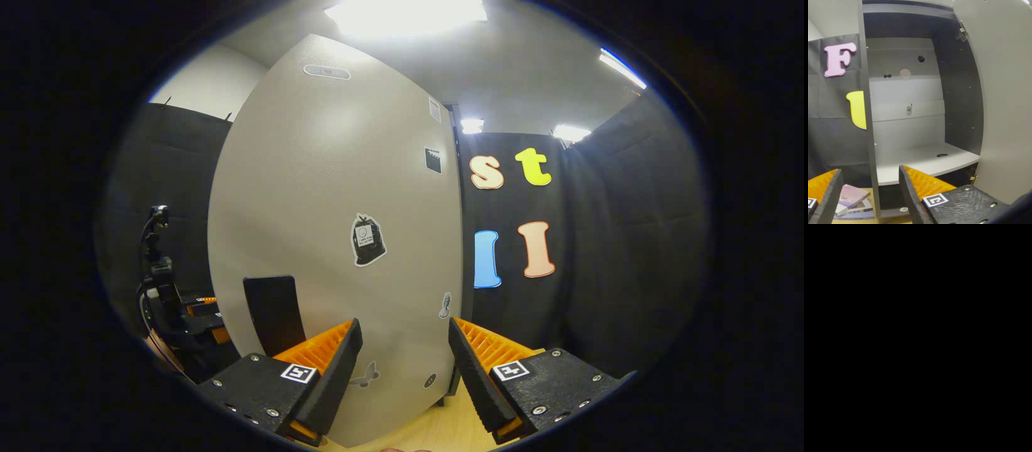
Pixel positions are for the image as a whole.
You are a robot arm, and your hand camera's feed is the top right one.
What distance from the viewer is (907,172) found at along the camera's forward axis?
132mm

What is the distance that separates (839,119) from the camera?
2.660 feet

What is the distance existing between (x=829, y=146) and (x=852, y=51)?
85.6 centimetres

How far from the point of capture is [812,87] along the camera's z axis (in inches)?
29.39

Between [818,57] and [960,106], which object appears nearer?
[960,106]

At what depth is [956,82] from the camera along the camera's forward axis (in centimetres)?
59.0

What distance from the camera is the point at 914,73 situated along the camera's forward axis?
0.658 metres

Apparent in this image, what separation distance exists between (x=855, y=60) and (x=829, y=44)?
30.9 centimetres

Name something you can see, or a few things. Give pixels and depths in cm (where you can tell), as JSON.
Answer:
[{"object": "door", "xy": [1015, 104]}, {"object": "grey cabinet", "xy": [908, 91], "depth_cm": 64.7}]

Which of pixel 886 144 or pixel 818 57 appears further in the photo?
pixel 818 57

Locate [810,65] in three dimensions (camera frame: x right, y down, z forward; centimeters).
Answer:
(-81.8, -40.7, 74.3)

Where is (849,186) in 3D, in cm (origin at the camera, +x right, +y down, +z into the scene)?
(-34.5, 51.0, 61.2)

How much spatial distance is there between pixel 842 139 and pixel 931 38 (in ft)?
3.060

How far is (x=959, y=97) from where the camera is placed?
58.6 centimetres

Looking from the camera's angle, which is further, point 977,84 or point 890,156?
point 890,156

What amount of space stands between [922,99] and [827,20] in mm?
2463

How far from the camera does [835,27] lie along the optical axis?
179.0 centimetres

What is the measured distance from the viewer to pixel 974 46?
1.350ft
